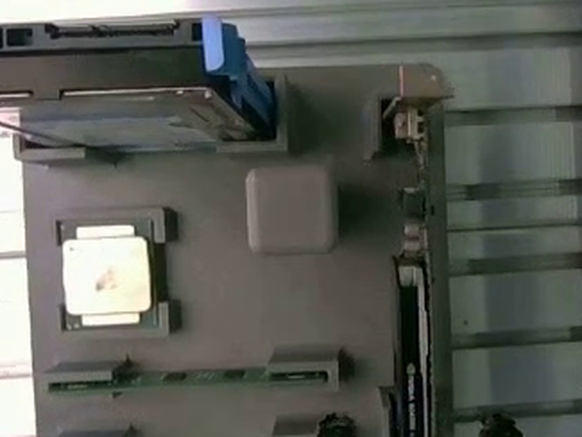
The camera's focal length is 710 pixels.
sensor-to-square processor chip at column 108, row 276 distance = 36.3 cm.
shallower of the gpu at column 412, row 351 and the blue-labelled hard drive at column 111, row 92 = The blue-labelled hard drive.
the holder at column 299, row 119 depth from viewpoint = 36.9 cm.
point column 265, row 111 distance from viewpoint = 31.7 cm.
